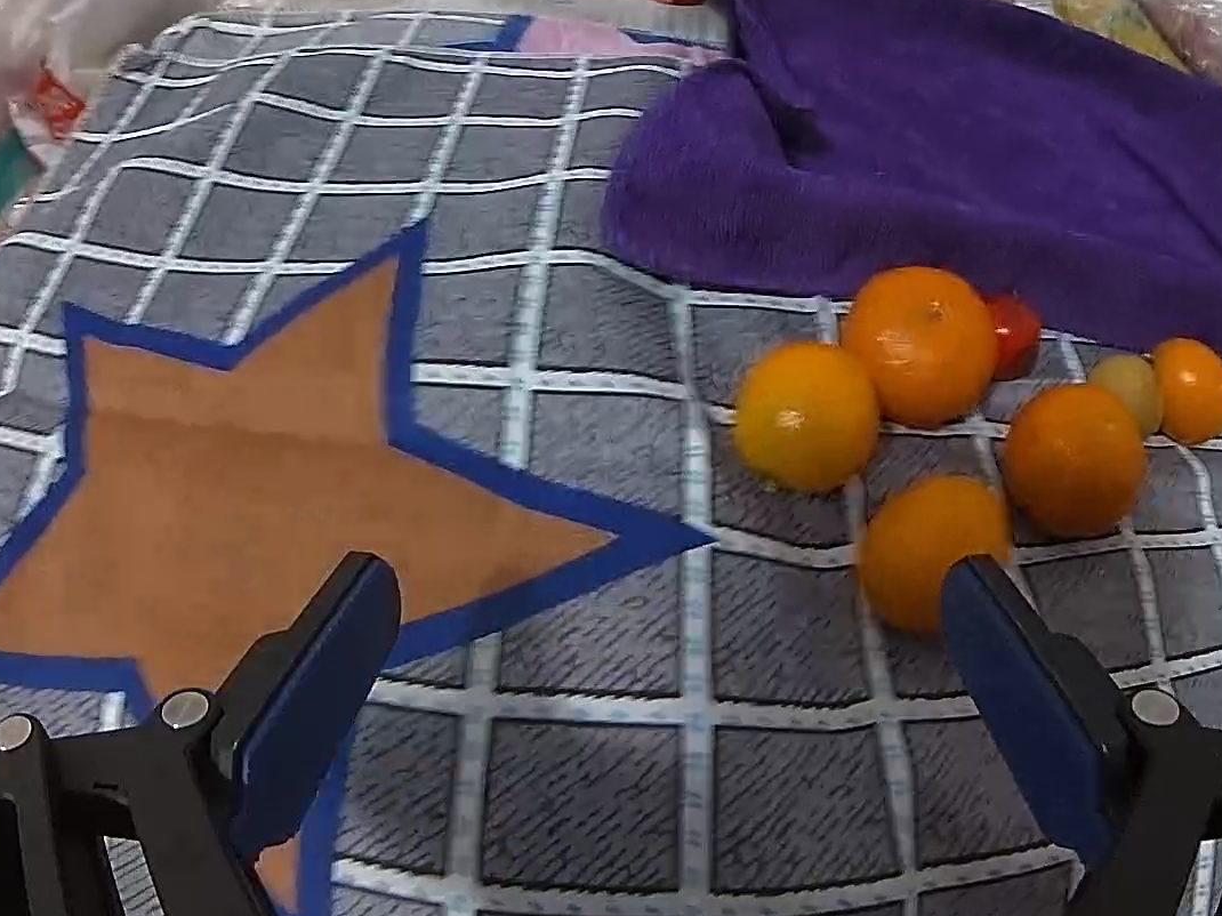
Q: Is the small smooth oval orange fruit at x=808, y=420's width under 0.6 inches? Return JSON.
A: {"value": false}
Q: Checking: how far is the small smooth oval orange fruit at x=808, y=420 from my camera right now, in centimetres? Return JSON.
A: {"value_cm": 15.0}
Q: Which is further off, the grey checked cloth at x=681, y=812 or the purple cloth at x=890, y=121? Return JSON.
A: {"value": "purple cloth"}
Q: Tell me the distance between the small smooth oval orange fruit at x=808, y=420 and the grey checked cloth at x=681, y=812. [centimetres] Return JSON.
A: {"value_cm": 8.5}
